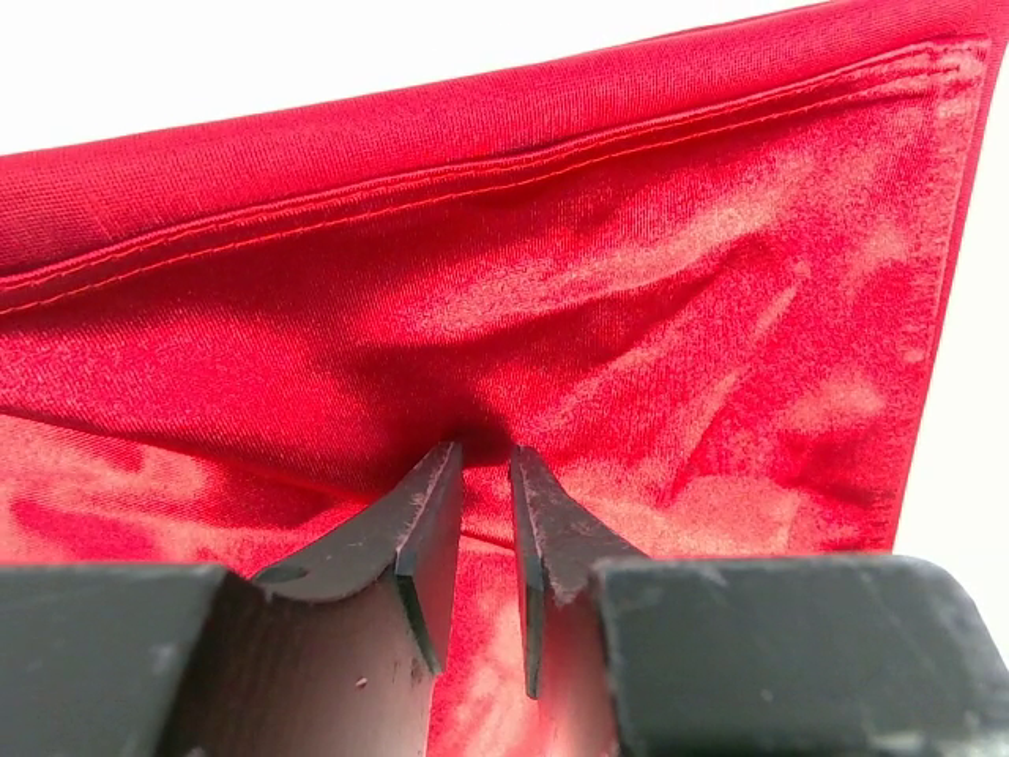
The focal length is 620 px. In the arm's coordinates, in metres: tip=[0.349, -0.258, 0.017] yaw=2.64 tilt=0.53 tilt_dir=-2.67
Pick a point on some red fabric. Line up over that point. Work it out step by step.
Red fabric: pixel (656, 261)
Spot straight below the gripper: (484, 454)
Gap right in the image ~ 0.039 m
Gap up in the image ~ 0.044 m
Image right, in the arm's axes = (cos(yaw), sin(yaw)) = (cos(2.64), sin(2.64)) = (-0.877, 0.481)
Image up, in the arm's axes = (-sin(yaw), cos(yaw)) = (-0.481, -0.877)
Move = gap right * image right + gap up * image up = 0.039 * (-0.877, 0.481) + 0.044 * (-0.481, -0.877) = (-0.055, -0.020) m
Goal = tip + move = (0.349, -0.258) + (-0.055, -0.020) = (0.294, -0.278) m
Distance to move = sqrt((-0.055)**2 + (-0.020)**2) = 0.059 m
Lined up before the move (within 0.02 m)? 0.059 >= 0.02, so no
